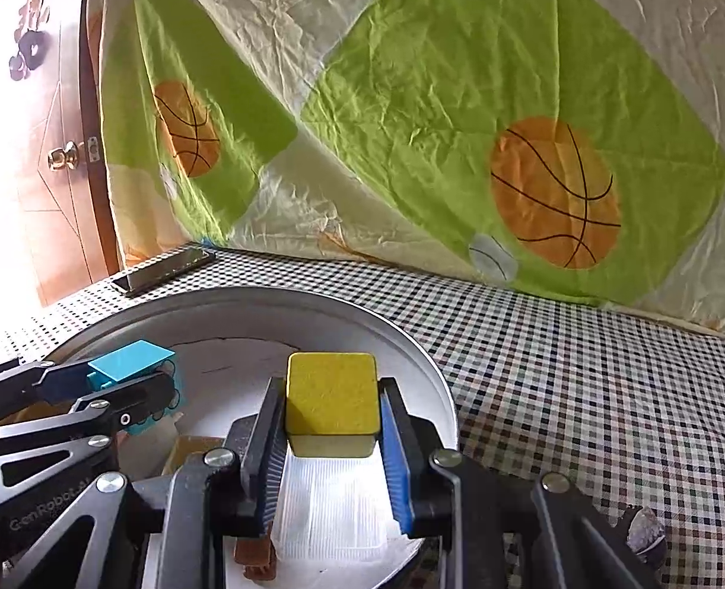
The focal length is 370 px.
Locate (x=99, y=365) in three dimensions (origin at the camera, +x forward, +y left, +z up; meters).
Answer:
(0.141, 0.127, -0.035)

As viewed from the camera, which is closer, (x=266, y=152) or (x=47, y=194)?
(x=266, y=152)

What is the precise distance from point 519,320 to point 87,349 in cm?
39.9

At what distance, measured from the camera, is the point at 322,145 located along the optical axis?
0.425 metres

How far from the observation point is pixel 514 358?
304mm

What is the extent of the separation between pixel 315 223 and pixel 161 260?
25.6cm

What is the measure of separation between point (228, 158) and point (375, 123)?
231 millimetres

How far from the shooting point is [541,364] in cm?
29.4

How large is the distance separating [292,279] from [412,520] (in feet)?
1.343

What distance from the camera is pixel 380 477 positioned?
0.191 meters

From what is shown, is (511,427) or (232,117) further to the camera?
(232,117)

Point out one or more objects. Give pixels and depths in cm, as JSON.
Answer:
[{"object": "yellow block", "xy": [330, 396], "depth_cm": 10.6}]

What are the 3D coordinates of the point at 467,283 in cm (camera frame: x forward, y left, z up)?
(43.9, -13.1, 1.3)

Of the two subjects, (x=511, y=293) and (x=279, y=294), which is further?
(x=511, y=293)

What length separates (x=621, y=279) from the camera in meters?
0.339

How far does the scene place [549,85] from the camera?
0.283m

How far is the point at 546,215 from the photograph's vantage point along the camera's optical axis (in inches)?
13.59

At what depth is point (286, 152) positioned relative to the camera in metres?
0.448
